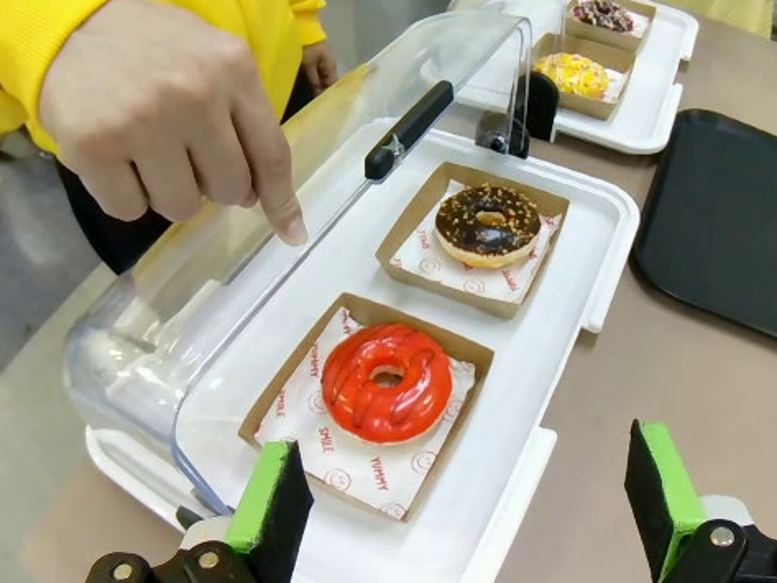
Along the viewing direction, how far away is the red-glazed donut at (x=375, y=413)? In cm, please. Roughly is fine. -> 39 centimeters
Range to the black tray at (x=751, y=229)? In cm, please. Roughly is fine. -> 57 centimeters
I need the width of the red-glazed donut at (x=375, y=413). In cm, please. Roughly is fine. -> 9 centimeters
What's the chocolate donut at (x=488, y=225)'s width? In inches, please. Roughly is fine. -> 4 inches
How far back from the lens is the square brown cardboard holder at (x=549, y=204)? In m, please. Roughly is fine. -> 0.55 meters
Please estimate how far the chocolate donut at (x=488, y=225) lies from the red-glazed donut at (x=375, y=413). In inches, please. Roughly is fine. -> 8 inches
